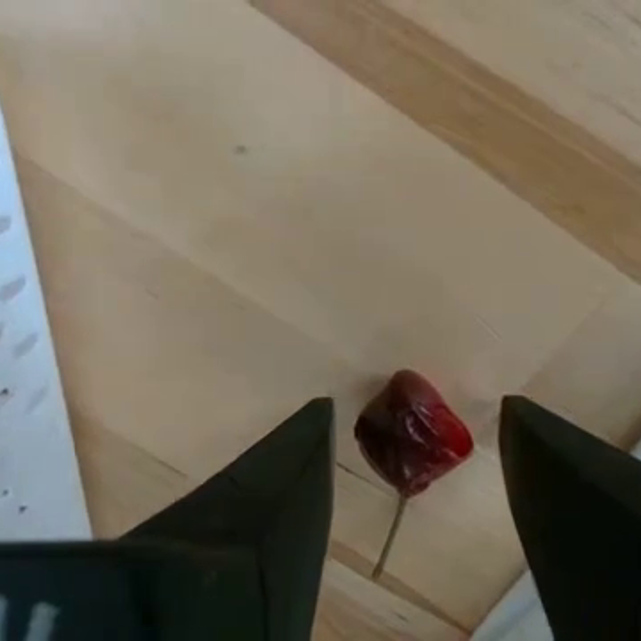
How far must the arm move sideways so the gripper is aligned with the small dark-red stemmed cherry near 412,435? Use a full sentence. Compared with the fingertips, the small dark-red stemmed cherry near 412,435 sits off to the side by 3 mm left.
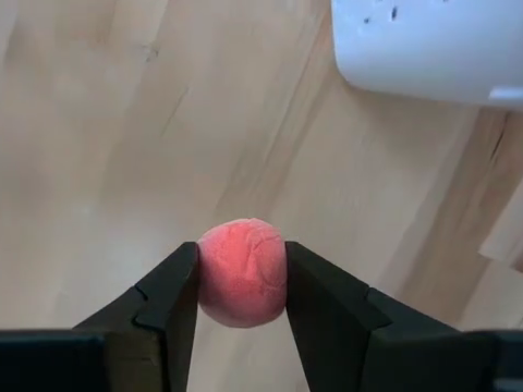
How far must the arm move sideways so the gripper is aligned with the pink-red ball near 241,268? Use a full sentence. Compared with the fingertips, the pink-red ball near 241,268 sits off to the side by 3 mm left.
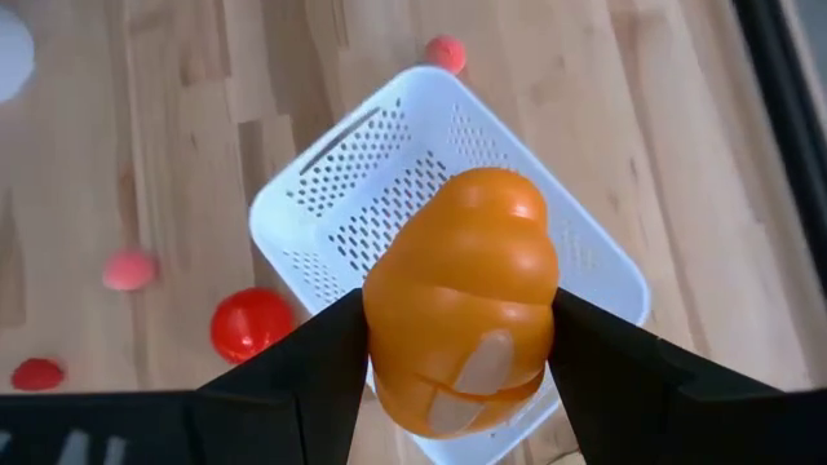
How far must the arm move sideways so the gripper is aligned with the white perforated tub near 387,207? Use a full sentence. Compared with the fingertips, the white perforated tub near 387,207 sits off to the side by 37 mm left.
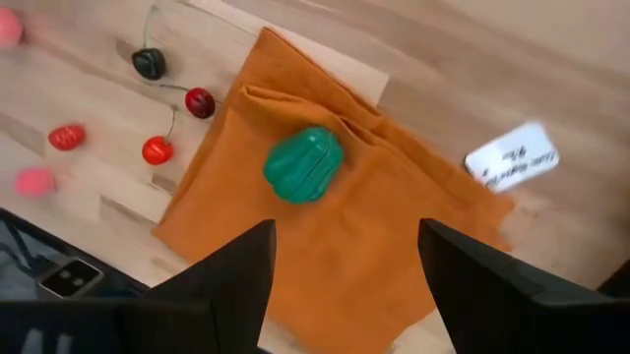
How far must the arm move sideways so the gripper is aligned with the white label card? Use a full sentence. Compared with the fingertips, the white label card sits off to the side by 119 mm right.
